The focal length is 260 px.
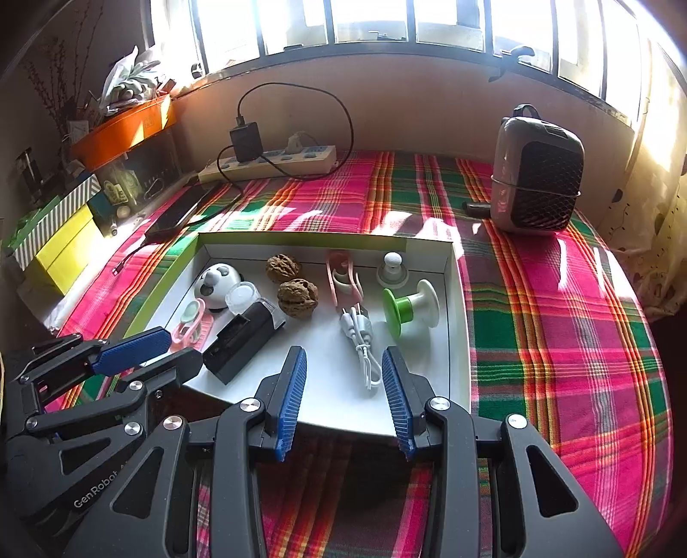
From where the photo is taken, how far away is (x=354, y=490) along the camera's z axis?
11.5cm

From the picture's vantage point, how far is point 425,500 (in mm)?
106

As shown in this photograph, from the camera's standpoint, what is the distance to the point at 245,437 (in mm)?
64

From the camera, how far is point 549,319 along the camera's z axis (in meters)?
0.17

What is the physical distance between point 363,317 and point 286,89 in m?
0.46

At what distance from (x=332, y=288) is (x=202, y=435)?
5.57 inches

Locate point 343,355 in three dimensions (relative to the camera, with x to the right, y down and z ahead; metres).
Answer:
(0.002, 0.045, 0.175)

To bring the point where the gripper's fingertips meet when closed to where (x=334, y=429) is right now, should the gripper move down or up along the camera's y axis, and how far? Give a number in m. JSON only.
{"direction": "down", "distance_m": 0.030}

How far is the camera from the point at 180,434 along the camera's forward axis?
60 mm

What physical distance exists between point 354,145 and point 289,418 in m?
0.49

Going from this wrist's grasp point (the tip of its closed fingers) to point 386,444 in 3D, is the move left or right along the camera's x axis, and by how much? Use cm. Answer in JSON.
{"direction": "right", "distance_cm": 2.4}

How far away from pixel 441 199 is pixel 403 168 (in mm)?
109

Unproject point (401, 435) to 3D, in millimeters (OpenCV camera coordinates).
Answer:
(20, 50, 77)

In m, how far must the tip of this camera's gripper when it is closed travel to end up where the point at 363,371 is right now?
0.04

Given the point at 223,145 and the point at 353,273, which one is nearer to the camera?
the point at 353,273

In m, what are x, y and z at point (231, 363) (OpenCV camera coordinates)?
(-0.073, 0.050, 0.159)

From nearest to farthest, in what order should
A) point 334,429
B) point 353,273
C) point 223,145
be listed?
1. point 334,429
2. point 353,273
3. point 223,145

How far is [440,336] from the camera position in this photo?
17.6 cm

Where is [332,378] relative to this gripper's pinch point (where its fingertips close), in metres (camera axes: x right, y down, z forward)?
(-0.007, 0.022, 0.035)

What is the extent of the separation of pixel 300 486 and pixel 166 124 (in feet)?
2.06

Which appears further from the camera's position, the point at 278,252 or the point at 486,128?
the point at 486,128

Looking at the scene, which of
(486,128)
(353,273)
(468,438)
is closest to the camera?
(468,438)

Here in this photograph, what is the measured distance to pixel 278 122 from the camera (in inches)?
17.19

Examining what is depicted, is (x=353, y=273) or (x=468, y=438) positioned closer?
(x=468, y=438)

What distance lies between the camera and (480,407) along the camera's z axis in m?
0.14

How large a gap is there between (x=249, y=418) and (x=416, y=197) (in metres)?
0.32

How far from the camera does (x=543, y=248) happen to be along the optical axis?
235mm
